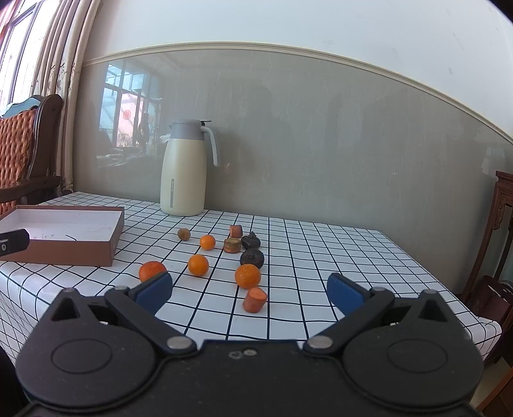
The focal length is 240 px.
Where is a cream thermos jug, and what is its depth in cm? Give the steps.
Position in the image: (184, 168)
Edge pixels: (185, 215), (195, 119)
Span in pixels = sqrt((195 - 185)^2 + (215 - 119)^2) = 97 px
True span: about 26.8 cm
Depth = focal length * true span / span in pixels = 240 * 26.8 / 97 = 66.3 cm
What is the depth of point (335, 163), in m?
0.721
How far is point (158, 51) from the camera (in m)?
0.656
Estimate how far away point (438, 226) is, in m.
0.739
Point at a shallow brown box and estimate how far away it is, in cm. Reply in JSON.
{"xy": [79, 235], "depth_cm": 42.7}
